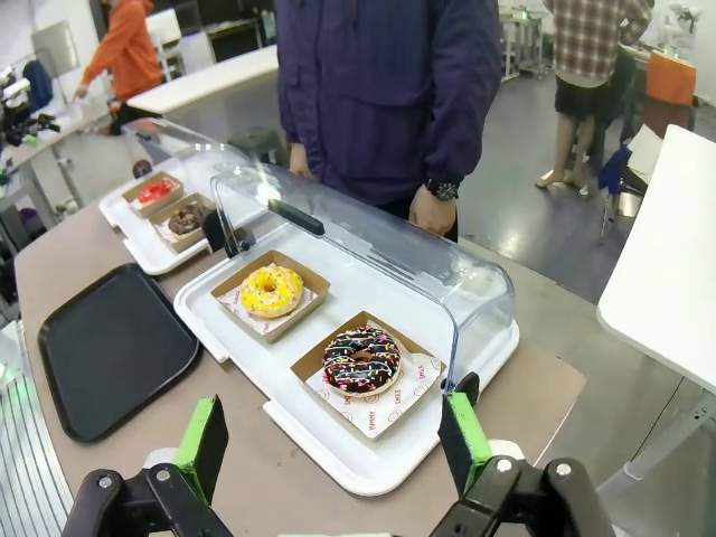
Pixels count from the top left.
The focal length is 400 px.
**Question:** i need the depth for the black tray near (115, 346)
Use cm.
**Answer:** Approximately 57.4cm

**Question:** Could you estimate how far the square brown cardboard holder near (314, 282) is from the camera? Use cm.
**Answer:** Approximately 60.3cm

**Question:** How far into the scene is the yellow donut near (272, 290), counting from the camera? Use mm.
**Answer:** Approximately 603mm

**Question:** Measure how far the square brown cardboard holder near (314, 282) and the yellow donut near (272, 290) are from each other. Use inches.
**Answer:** Approximately 2.6in

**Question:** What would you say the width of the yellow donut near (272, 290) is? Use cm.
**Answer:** Approximately 9.5cm

